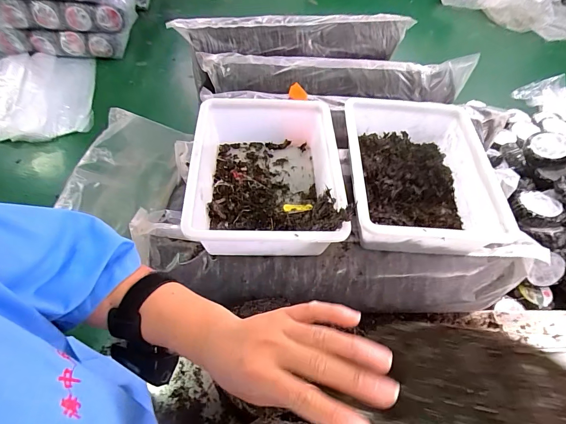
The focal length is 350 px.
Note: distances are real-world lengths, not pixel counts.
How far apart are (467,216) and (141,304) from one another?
2.145ft

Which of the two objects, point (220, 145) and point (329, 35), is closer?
point (220, 145)

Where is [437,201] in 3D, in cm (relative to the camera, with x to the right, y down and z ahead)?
(33.3, -2.3, 74.4)

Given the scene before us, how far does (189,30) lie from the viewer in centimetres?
101.0

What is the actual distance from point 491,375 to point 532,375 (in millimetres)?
23

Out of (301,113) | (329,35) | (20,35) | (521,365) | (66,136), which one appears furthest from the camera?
(20,35)

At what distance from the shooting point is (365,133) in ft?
2.701

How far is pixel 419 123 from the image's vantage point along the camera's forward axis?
31.67 inches

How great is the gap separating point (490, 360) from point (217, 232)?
1.330ft

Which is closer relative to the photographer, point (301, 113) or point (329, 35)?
point (301, 113)

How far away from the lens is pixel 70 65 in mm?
1939

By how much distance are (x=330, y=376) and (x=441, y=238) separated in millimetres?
423

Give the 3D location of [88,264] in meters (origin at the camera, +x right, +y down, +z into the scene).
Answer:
(-0.184, 0.049, 0.328)

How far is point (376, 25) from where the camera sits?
1.192m

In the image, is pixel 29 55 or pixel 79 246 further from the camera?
pixel 29 55

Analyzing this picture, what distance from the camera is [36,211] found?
1.068 feet

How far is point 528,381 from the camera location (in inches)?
8.58

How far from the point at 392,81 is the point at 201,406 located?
37.68 inches

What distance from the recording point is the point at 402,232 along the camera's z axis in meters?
0.583

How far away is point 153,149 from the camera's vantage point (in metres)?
1.235

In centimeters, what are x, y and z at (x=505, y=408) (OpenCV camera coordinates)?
(14.0, 12.4, 21.8)

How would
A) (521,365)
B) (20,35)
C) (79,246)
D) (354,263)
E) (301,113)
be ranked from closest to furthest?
(521,365)
(79,246)
(354,263)
(301,113)
(20,35)

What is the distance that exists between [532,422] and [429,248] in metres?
0.471
